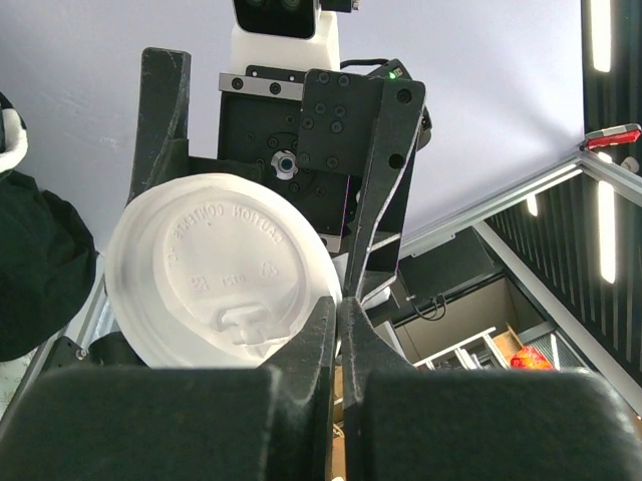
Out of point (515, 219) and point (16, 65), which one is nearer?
point (16, 65)

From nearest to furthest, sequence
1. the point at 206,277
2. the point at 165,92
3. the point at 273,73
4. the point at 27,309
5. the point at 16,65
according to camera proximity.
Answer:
1. the point at 206,277
2. the point at 165,92
3. the point at 273,73
4. the point at 27,309
5. the point at 16,65

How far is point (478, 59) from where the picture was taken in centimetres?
71.3

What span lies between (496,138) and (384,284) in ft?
2.283

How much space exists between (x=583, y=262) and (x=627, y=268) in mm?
498

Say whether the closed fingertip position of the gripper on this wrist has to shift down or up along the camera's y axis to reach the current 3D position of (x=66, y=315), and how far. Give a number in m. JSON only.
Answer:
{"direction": "down", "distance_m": 0.082}

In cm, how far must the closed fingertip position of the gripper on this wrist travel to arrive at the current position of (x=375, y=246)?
6.1

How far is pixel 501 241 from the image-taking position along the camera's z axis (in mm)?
4745

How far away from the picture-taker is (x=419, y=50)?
68.7cm

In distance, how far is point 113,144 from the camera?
0.707 metres

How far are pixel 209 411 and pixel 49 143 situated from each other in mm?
790

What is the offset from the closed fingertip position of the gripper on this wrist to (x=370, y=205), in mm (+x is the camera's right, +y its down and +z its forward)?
(15, -35, 37)

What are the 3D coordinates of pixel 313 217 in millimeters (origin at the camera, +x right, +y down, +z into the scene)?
(-4, -13, 247)

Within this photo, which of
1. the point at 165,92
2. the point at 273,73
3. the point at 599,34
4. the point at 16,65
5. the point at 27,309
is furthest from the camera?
the point at 599,34

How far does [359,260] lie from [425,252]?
2.657 ft

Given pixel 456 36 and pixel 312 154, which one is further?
pixel 456 36

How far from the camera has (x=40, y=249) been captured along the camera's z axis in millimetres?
573

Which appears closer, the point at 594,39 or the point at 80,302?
the point at 80,302

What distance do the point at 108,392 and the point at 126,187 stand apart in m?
0.786

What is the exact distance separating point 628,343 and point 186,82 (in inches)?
169.51

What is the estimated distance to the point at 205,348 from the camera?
0.548 feet

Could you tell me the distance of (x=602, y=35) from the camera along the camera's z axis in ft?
7.574

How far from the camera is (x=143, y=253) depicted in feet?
0.547

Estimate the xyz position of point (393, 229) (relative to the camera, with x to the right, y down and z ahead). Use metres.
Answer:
(0.038, -0.005, 0.221)

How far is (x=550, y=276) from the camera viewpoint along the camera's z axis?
421.9 cm

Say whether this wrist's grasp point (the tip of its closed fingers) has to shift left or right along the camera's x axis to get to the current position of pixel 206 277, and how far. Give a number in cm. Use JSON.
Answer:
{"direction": "left", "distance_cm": 4.9}

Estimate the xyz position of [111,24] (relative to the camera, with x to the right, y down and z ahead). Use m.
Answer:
(-0.291, -0.302, 0.620)
